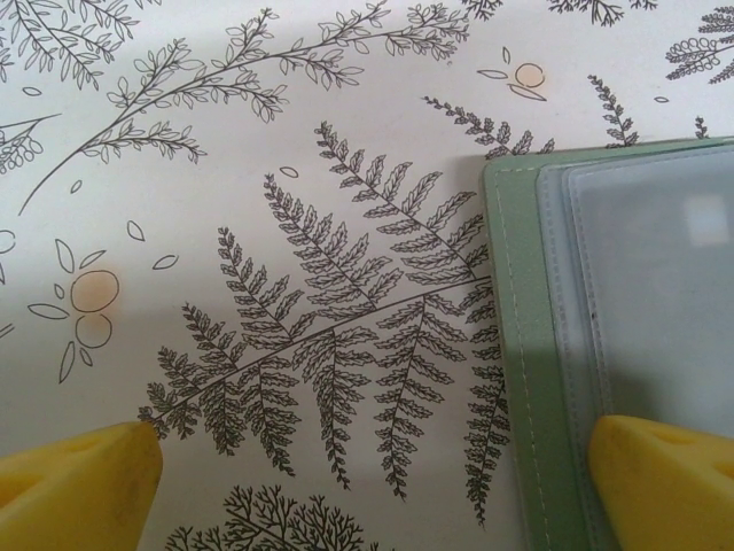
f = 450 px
The camera sees the spot at (51, 168) at a depth of 121 millimeters.
The direct distance between the spot at (403, 521) and the spot at (108, 276) works out to 93 millimeters.
The camera sees the spot at (383, 173) at a depth of 114 millimeters.
The camera sees the spot at (521, 456) at a depth of 95 millimeters.
The spot at (195, 326) is at a depth of 110 millimeters.
The depth of the spot at (657, 358) is 96 millimeters.
The distance from the camera to the spot at (403, 521) is 98 millimeters.
